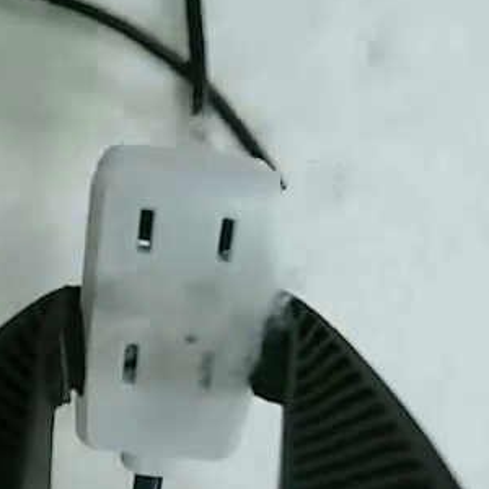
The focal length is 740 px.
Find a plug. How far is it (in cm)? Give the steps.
Location: (181, 276)
Edge pixels: (83, 307), (268, 315)
Apparent span = √((268 − 83)² + (315 − 307)²) = 185 px
True span ≈ 3.2 cm
Depth = focal length × true span / apparent span = 740 × 3.2 / 185 = 12.8 cm
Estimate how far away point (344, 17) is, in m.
0.19
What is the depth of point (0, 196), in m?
0.21
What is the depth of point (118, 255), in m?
0.12
